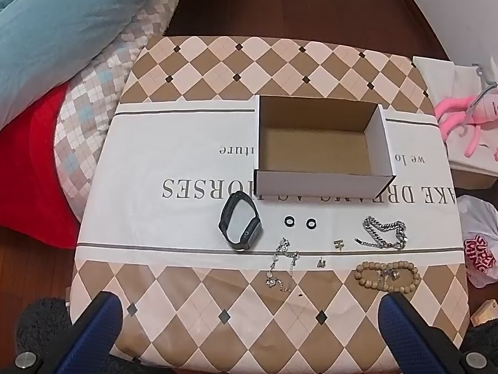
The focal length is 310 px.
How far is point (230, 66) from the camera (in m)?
0.520
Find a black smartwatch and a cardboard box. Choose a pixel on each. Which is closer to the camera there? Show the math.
Black smartwatch: at (252, 230), depth ≈ 37.5 cm
Cardboard box: at (317, 147), depth ≈ 45.2 cm
Depths: 37.5 < 45.2
Answer: black smartwatch
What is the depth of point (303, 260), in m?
0.391
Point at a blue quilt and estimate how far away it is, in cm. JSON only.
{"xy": [30, 14], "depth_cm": 36.2}
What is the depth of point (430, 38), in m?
1.174
